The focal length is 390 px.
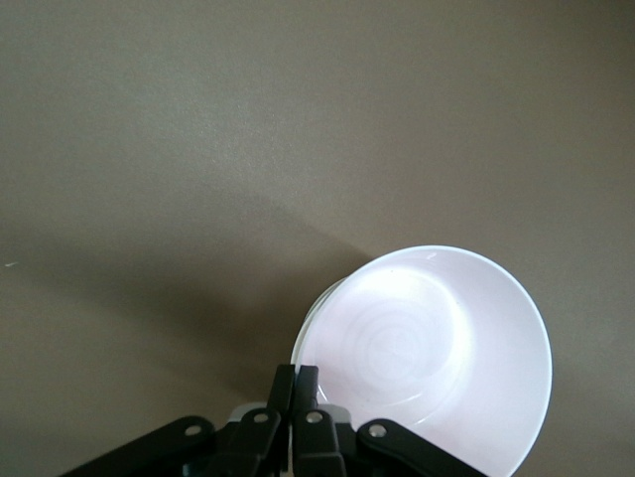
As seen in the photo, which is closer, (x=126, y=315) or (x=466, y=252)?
(x=466, y=252)

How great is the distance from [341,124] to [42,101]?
6.65 inches

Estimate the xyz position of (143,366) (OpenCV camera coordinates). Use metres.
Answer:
(-0.106, 0.074, 0.229)

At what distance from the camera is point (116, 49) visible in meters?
0.213

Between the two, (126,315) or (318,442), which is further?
(126,315)

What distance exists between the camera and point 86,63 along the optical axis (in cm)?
21.1

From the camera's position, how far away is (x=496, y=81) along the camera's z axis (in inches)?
10.30

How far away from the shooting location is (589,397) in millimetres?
298

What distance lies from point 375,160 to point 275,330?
0.126m

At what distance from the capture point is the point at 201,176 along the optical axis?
8.97 inches

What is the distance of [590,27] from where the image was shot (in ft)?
0.894

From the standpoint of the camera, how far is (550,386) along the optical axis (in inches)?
6.58

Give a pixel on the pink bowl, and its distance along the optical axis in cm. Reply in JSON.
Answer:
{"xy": [436, 348], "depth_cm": 21.0}

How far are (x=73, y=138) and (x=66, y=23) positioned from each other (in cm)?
6.1

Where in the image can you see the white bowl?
(304,339)

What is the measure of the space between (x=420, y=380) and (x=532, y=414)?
5.7 centimetres

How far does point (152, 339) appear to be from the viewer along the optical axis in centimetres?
22.9

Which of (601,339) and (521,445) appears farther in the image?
(601,339)

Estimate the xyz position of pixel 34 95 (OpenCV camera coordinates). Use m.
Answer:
(-0.155, -0.080, 0.207)
